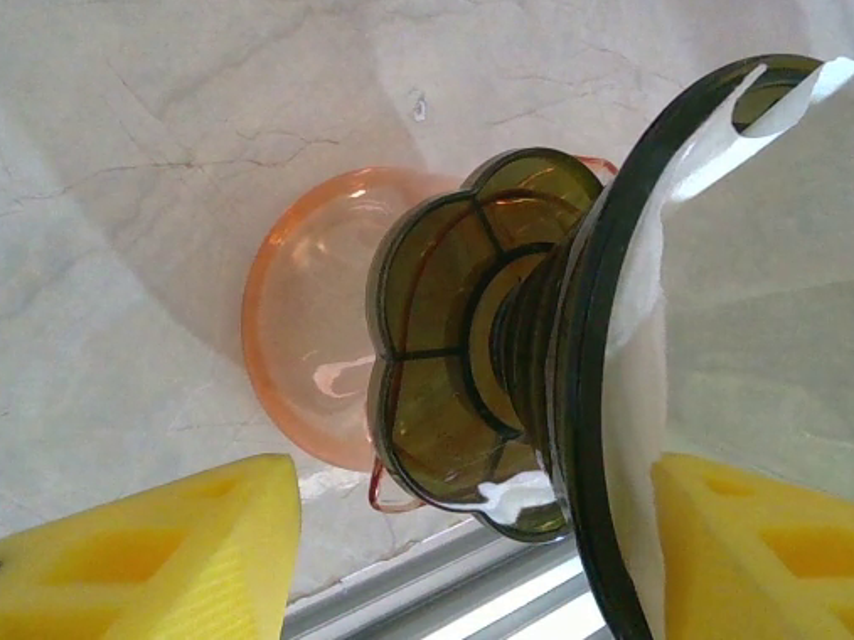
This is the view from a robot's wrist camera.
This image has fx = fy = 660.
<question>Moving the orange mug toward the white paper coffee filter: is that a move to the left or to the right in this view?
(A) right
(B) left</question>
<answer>A</answer>
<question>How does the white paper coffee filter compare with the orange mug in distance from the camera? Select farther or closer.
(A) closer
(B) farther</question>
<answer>A</answer>
